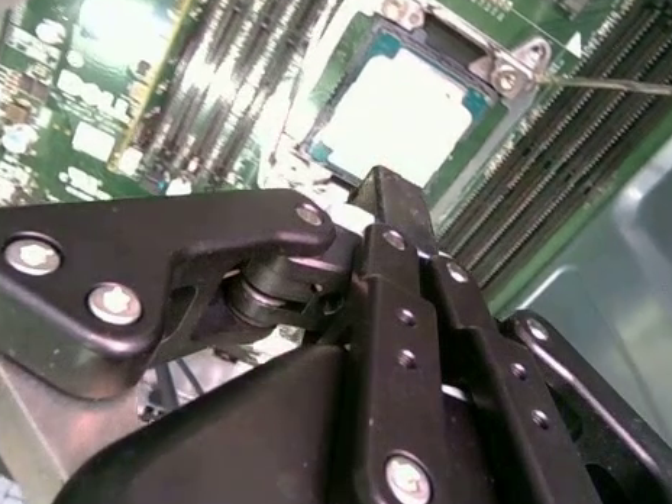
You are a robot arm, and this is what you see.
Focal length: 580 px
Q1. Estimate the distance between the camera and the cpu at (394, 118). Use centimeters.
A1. 20.6 centimeters

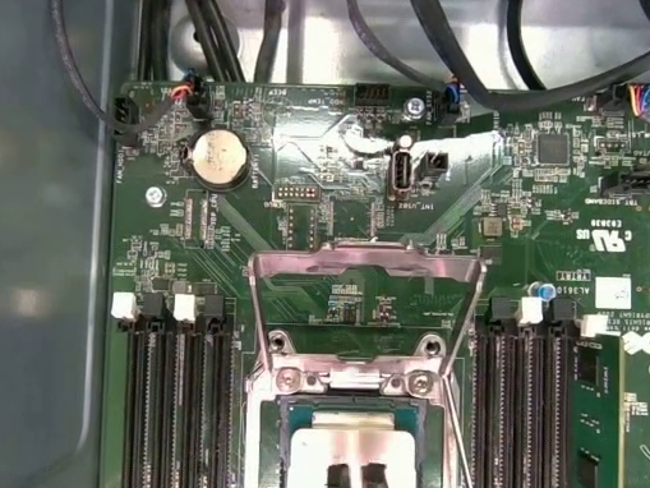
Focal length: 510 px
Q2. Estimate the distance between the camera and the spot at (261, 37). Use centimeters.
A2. 21.2 centimeters

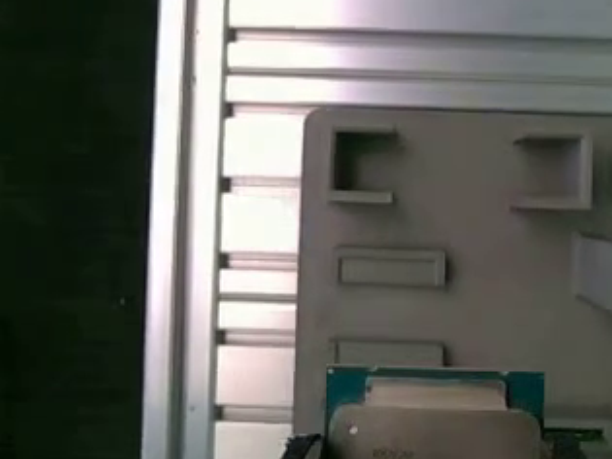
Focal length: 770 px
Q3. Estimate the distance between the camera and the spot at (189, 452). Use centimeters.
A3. 42.1 centimeters

